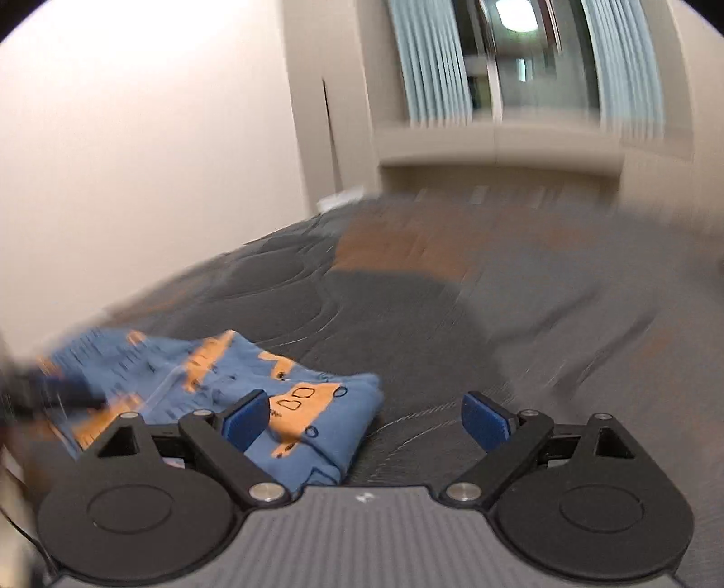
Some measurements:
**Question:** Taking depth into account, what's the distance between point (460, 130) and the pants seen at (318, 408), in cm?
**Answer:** 173.7 cm.

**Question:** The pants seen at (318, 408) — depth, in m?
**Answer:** 0.207 m.

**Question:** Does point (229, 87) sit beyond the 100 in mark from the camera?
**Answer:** No.

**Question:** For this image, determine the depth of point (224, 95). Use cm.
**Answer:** 140.8 cm.

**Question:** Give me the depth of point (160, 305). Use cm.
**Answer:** 53.0 cm.

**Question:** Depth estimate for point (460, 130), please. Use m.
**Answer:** 1.505 m.

